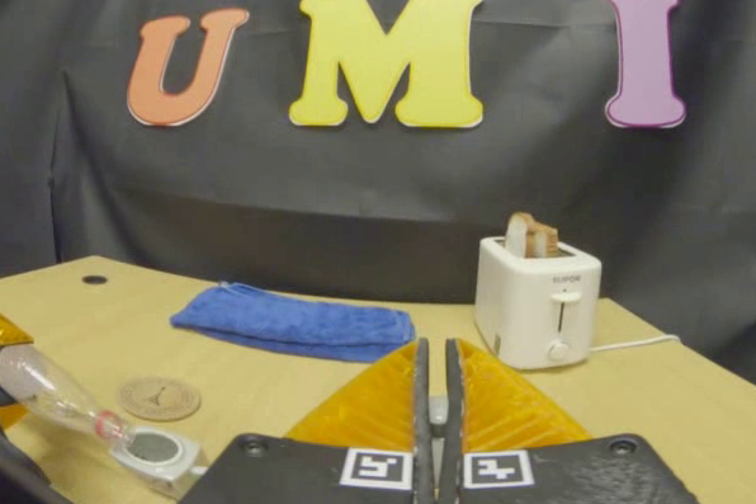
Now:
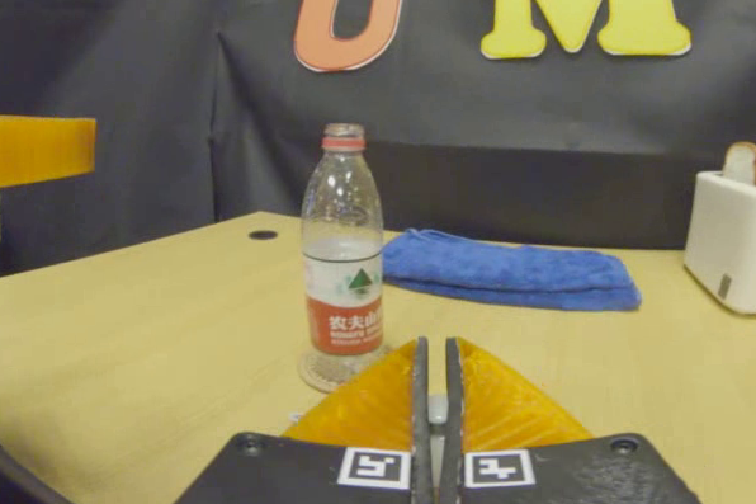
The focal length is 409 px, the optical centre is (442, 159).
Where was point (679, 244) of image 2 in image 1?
[472, 300]
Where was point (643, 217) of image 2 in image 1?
[442, 274]
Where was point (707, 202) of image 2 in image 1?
[486, 267]
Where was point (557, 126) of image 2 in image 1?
[350, 190]
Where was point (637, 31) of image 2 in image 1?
[432, 103]
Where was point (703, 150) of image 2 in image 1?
[490, 217]
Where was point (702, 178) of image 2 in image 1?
[483, 244]
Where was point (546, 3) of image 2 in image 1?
[351, 72]
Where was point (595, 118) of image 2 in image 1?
[385, 184]
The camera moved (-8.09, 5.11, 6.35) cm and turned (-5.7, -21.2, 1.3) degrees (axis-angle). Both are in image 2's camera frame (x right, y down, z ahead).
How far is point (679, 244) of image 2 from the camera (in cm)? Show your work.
Match in image 1: (472, 300)
Lens distortion: too large to triangulate
Estimated depth ≈ 57.9 cm
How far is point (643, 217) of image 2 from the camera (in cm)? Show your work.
Match in image 1: (442, 274)
Lens distortion: too large to triangulate
Estimated depth ≈ 59.4 cm
